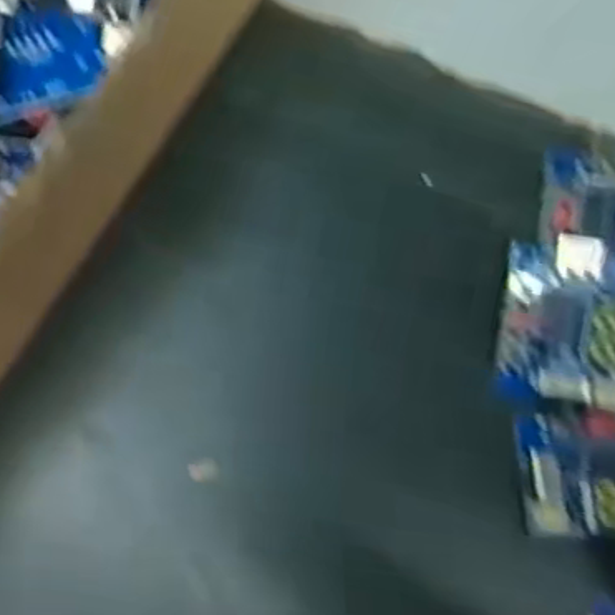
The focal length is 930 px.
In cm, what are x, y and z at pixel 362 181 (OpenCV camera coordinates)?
(1.2, -2.7, 19.9)

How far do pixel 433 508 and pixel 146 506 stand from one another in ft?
0.22

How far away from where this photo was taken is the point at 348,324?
19.9 cm

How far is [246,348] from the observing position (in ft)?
0.68

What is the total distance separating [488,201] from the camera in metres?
0.18

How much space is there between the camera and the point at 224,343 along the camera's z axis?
208mm

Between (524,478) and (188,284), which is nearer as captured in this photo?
(524,478)

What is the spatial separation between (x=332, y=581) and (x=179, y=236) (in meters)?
0.08

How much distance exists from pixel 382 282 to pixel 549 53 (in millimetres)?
231

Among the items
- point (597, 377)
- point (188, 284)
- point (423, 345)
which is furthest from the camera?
point (188, 284)

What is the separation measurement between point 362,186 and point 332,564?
7.9 centimetres

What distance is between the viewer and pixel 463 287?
181 mm

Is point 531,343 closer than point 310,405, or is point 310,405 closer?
point 531,343

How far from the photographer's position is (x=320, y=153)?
0.20 metres

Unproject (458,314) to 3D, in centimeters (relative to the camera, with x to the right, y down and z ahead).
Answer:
(2.9, 0.1, 18.1)

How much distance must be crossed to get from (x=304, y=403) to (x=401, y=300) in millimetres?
32

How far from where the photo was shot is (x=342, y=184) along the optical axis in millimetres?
202

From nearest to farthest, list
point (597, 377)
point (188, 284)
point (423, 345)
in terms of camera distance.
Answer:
1. point (597, 377)
2. point (423, 345)
3. point (188, 284)

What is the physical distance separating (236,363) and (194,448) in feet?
0.07

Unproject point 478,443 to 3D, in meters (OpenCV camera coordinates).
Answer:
(0.031, 0.025, 0.177)

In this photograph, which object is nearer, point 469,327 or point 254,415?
point 469,327

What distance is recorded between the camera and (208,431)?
208 mm

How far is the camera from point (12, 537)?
0.707 ft
